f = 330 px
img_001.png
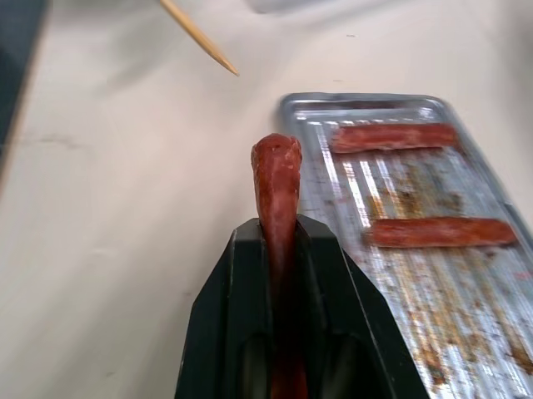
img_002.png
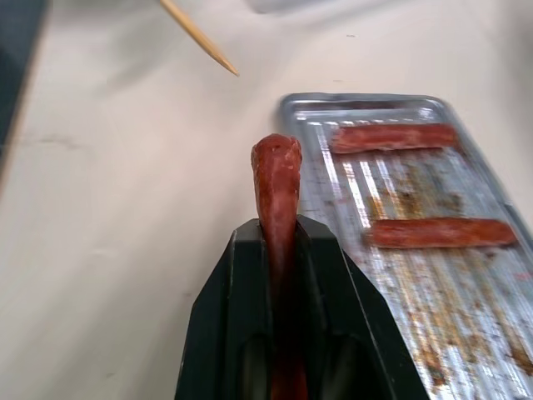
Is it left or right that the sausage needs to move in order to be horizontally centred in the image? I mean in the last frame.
left
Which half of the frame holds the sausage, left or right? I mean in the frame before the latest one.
right
